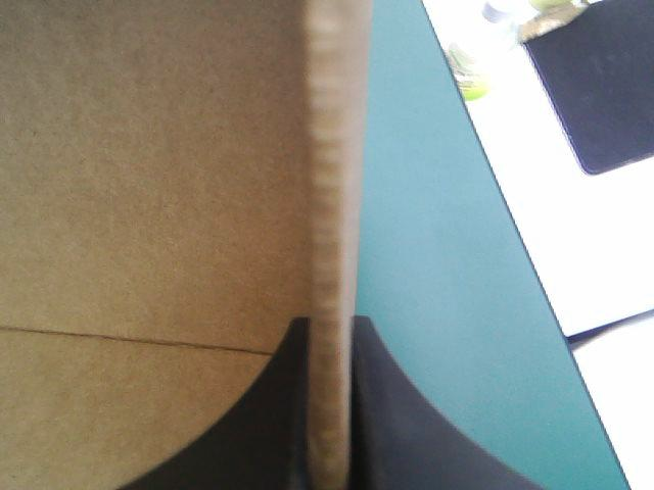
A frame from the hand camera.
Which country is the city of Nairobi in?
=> Nairobi is in Kenya.
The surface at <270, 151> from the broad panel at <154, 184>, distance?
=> ~4 centimetres
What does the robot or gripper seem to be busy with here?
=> It seems to be handling something made of brown cardboard, possibly a box.
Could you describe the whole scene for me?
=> A brown cardboard surface with a thin seam fills the left side, and its blurry edge runs down the middle of the view. Dark gripper-like shapes poke in at the bottom, over a teal surface. At the upper right there is a bright white area with a dark flat item and some small, washed-out objects.
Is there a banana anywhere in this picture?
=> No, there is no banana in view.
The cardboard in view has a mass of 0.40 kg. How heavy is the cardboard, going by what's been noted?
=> The cardboard's mass is given as 0.40 kg.
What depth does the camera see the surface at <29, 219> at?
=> ~19 centimetres
